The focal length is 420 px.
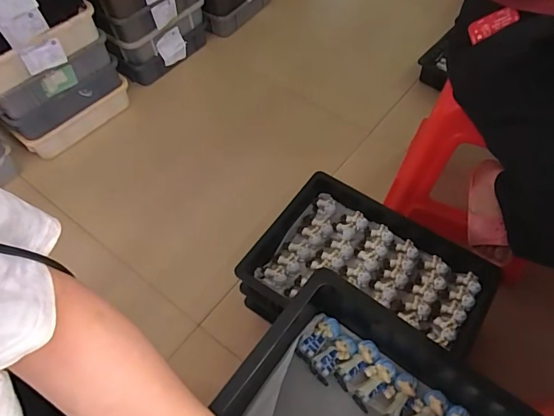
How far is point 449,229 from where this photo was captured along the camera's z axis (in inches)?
39.55

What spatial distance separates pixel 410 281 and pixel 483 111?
14.54 inches

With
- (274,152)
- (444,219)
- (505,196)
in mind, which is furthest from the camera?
(274,152)

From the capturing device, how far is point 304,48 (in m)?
1.63

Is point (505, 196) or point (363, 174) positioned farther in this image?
point (363, 174)

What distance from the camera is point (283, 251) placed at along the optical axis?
923 mm

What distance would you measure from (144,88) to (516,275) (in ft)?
4.29

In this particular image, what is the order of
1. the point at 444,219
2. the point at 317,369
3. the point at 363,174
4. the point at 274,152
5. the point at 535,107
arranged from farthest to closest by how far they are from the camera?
the point at 274,152
the point at 363,174
the point at 444,219
the point at 535,107
the point at 317,369

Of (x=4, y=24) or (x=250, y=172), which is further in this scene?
(x=250, y=172)

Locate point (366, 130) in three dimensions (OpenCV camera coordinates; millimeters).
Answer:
(304, -261, 1393)

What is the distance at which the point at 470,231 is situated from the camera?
0.93 m

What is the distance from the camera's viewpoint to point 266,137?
158.4 centimetres

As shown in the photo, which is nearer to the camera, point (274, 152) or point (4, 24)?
point (4, 24)

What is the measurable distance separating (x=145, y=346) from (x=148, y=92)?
1.35m

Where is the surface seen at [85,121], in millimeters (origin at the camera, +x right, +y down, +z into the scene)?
(-594, -272, 1348)

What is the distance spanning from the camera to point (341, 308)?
531mm

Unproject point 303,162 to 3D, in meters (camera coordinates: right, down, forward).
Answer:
(0.098, -0.168, 1.520)

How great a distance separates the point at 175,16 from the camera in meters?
1.45

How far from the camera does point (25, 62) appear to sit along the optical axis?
112.3cm

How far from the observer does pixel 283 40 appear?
1656mm

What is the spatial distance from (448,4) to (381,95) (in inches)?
15.25

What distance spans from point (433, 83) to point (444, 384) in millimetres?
1174

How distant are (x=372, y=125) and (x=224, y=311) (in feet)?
2.53
